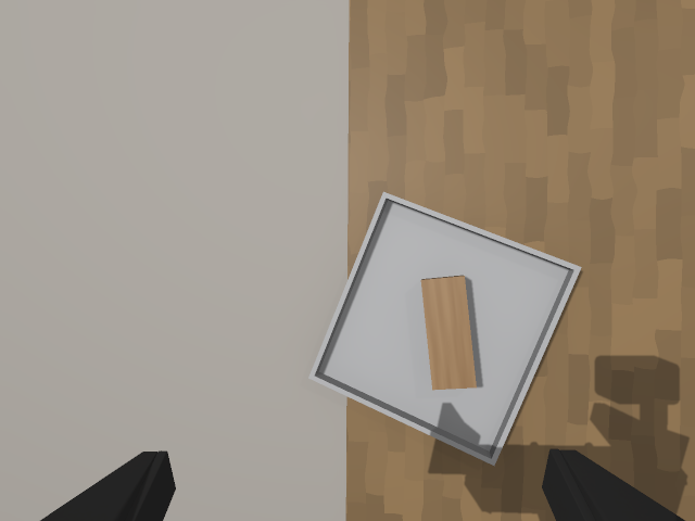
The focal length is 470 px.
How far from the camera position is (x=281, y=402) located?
374 mm

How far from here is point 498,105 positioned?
342 millimetres

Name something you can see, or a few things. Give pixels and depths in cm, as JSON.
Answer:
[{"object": "block", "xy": [449, 332], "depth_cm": 32.6}, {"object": "tray", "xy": [393, 332], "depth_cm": 35.3}]

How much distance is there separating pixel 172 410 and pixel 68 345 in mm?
112

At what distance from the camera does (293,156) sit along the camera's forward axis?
373 millimetres

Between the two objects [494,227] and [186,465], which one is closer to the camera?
[494,227]

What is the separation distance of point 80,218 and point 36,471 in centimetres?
22.9

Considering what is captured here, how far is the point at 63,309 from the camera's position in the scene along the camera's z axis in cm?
41.3

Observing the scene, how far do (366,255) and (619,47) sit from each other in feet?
0.750

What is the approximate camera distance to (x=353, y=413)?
1.188 feet

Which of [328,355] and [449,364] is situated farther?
[328,355]

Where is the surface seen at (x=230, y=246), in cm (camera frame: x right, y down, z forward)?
(-9.5, -1.1, 38.3)

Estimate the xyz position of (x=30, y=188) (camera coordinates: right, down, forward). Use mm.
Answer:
(-283, -65, 420)

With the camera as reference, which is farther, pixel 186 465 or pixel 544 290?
pixel 186 465

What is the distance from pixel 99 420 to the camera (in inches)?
15.99

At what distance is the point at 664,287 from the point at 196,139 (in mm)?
368

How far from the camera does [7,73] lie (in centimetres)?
42.5

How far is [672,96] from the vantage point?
32.0 cm
